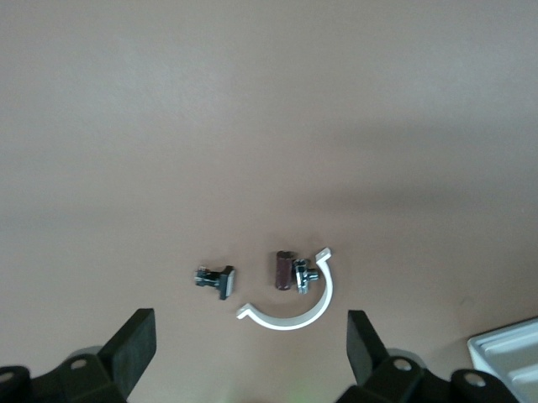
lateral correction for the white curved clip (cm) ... 2.1 to the right
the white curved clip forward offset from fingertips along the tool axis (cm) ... 40.2
